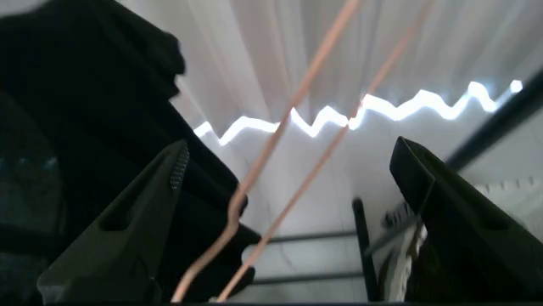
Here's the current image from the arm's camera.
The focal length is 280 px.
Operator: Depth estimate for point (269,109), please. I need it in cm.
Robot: 119.6 centimeters
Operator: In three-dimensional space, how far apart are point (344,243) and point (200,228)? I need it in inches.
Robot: 27.9 inches
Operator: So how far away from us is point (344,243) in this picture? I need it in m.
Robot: 1.028 meters
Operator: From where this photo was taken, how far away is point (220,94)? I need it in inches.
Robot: 44.5 inches
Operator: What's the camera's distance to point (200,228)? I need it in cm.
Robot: 49.0 centimeters
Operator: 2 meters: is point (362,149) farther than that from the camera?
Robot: no
